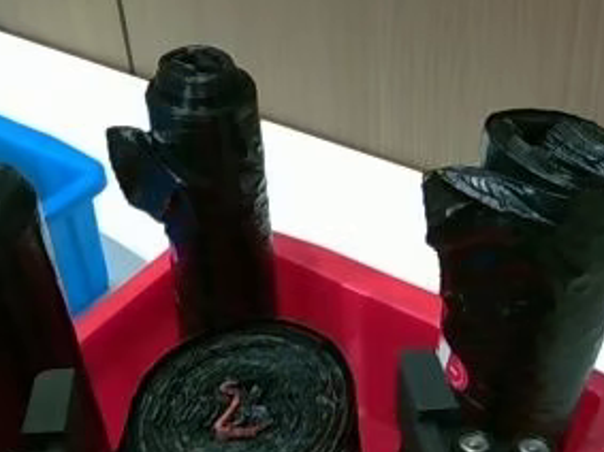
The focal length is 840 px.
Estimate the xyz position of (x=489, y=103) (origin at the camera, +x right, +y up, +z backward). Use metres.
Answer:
(0.099, 0.066, -0.452)

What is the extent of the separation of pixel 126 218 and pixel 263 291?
0.191 m

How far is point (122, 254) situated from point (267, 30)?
0.549 ft

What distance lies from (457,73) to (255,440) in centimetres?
33.0

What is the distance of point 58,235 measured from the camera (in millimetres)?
389

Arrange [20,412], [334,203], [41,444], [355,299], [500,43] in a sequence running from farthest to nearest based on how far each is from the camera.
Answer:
[334,203] → [500,43] → [355,299] → [20,412] → [41,444]

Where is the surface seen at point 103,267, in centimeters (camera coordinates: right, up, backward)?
(-10.1, -2.1, -42.7)

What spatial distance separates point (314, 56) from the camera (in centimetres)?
50.6

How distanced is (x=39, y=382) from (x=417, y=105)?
1.165 ft

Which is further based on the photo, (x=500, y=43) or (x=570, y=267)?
(x=500, y=43)

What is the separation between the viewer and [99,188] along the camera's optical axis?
1.293ft

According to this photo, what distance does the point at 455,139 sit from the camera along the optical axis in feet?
1.572

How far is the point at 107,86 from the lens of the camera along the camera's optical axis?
61.1 centimetres

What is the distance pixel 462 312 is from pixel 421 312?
0.213 feet

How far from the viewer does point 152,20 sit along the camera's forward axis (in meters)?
0.575

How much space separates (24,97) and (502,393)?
0.465 m

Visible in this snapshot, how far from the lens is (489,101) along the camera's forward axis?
1.481 feet

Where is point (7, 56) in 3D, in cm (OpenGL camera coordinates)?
(-24.1, 13.8, -65.8)

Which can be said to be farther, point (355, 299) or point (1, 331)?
point (355, 299)

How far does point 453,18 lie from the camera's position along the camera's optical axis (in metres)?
0.434

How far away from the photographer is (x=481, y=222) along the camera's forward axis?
0.747 feet

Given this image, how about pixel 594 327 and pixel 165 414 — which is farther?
pixel 594 327

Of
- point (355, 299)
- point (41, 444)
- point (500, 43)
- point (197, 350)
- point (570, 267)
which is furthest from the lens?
point (500, 43)
